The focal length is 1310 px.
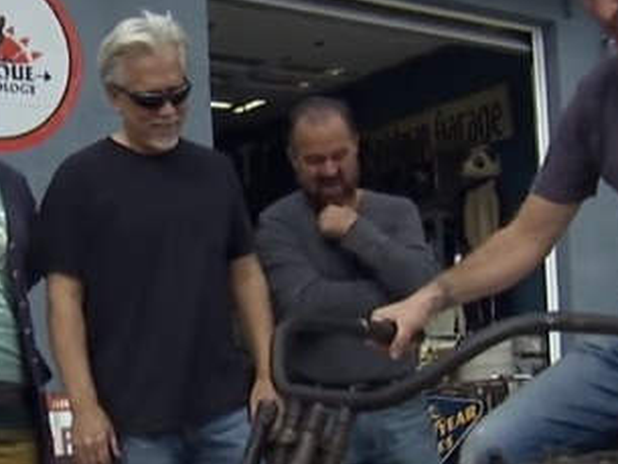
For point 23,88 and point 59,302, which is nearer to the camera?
point 59,302

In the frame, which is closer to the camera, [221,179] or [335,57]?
[221,179]

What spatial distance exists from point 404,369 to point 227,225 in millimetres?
593

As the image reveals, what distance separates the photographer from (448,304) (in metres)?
2.68

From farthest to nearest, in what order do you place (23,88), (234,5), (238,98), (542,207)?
(238,98) → (234,5) → (23,88) → (542,207)

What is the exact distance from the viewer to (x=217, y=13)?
34.0 feet

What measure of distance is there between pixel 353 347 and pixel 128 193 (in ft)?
2.42

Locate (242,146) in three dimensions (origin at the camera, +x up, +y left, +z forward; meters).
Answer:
(0.99, 0.78, 15.33)

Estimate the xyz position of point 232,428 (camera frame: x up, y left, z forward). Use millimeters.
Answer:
(-485, 190, 3201)

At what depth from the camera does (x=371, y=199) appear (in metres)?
3.75

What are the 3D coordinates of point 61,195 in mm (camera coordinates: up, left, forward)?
(87, 593, 3123)

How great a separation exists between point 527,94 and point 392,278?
9409 millimetres

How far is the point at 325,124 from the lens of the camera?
357 cm

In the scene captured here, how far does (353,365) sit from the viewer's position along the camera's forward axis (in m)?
3.34

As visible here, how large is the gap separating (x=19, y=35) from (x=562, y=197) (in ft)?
17.8

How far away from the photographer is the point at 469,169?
12993 mm

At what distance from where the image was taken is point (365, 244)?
11.4 ft

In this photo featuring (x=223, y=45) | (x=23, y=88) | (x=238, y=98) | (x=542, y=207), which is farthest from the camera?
(x=238, y=98)

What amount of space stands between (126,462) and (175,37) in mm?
1020

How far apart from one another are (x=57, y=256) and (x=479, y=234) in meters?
10.3

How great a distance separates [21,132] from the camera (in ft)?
25.3

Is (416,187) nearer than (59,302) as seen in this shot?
No

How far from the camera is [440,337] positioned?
10623 millimetres
